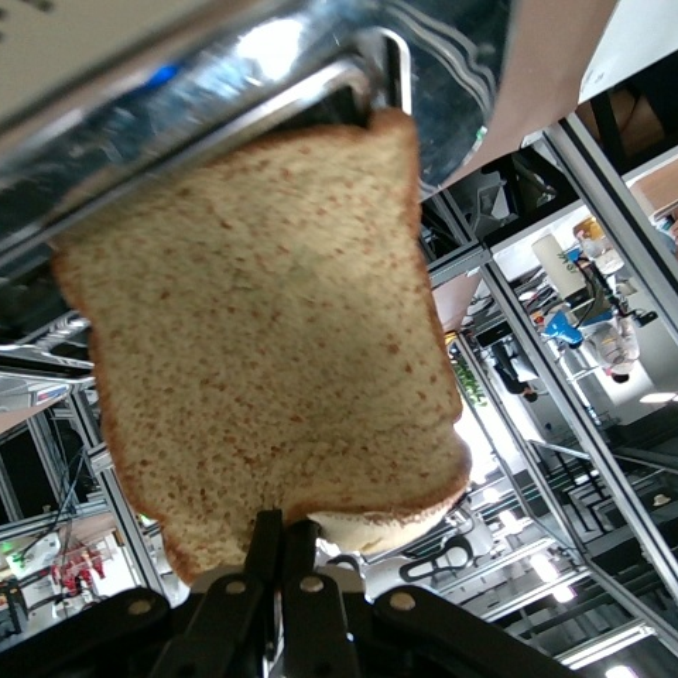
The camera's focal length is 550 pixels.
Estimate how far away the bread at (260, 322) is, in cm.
14.8
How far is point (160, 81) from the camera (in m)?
0.12
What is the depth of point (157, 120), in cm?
12.2
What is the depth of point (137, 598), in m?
0.11
